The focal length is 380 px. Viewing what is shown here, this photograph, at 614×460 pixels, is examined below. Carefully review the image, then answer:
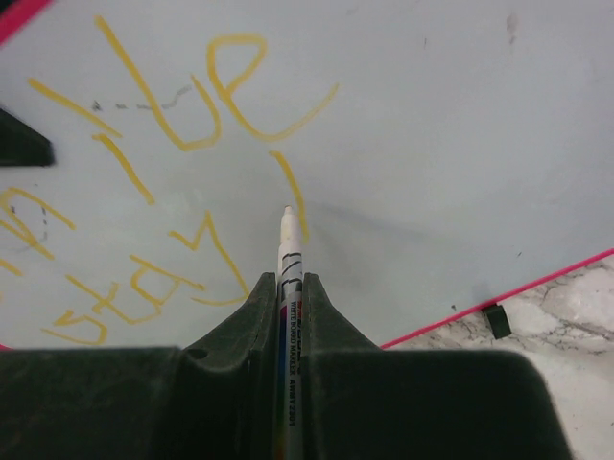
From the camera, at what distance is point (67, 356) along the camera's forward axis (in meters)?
0.034

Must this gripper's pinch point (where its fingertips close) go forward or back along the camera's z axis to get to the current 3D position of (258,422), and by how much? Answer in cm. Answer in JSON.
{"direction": "back", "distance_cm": 9.0}

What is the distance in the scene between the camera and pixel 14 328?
23.8 centimetres

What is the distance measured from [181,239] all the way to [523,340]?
0.880 feet

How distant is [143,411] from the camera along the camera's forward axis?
31 mm

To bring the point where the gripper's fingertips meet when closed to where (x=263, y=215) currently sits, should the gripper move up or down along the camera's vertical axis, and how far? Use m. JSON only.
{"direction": "up", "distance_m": 0.029}

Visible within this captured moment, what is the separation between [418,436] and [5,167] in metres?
0.207

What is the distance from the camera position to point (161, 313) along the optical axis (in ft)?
0.809

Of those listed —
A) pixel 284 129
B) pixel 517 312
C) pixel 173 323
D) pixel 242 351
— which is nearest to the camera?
pixel 242 351

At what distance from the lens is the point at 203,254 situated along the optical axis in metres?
0.218

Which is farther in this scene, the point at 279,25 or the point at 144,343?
the point at 144,343

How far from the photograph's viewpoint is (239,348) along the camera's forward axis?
7.6 cm

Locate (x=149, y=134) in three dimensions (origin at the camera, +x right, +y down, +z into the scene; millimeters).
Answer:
(-72, -44, 168)

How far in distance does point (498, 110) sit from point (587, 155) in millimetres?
71

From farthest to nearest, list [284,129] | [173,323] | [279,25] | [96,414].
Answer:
[173,323] → [284,129] → [279,25] → [96,414]

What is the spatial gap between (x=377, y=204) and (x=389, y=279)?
2.63 inches

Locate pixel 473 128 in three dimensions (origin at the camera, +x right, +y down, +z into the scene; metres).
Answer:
(0.082, -0.052, 0.189)

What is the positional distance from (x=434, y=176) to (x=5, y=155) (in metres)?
0.202

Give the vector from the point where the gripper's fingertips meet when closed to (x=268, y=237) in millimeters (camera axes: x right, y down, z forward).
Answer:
(-18, -17, 67)

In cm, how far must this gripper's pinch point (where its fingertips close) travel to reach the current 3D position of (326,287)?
10.6

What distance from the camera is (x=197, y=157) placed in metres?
0.178

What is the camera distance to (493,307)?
11.01 inches

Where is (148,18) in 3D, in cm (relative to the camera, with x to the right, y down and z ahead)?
(-6.0, -8.0, 13.9)

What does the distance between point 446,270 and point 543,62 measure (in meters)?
0.136

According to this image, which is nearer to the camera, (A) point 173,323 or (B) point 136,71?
(B) point 136,71

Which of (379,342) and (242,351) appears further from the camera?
(379,342)

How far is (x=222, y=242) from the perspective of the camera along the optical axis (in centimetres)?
21.4
